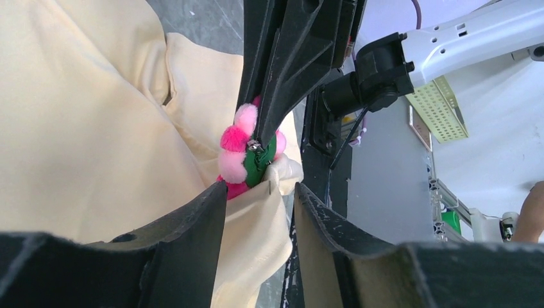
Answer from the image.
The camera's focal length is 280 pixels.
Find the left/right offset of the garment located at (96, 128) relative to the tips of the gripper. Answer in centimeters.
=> left by 14.0
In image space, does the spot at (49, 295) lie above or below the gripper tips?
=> below
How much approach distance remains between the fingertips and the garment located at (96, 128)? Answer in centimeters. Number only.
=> 8.0
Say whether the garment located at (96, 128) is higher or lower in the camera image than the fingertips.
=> higher
